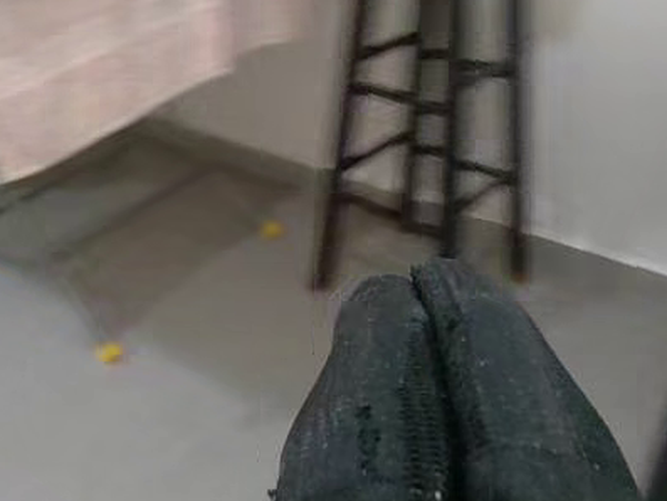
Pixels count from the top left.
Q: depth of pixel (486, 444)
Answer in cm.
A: 6.2 cm
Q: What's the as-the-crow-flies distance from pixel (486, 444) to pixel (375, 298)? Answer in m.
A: 0.027 m
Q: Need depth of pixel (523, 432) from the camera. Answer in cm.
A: 6.2 cm
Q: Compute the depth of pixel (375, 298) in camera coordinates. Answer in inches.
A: 3.4 in
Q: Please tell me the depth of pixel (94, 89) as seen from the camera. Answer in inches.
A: 32.1 in
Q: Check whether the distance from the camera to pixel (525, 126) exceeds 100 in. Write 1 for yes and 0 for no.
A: 0
